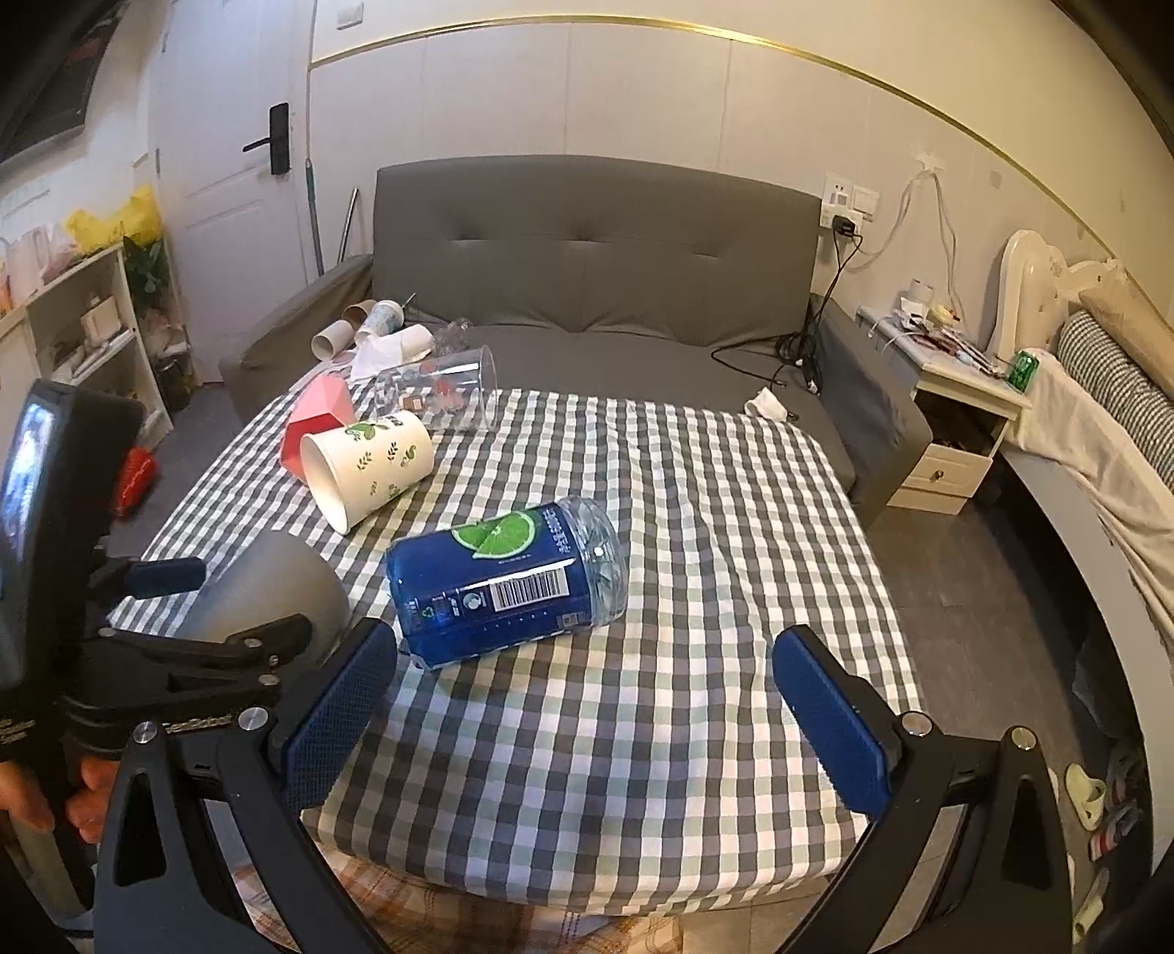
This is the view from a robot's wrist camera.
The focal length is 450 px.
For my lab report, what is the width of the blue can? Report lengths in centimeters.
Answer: about 6.1 cm
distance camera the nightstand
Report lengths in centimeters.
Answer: about 98.4 cm
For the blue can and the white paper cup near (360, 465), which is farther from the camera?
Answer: the white paper cup
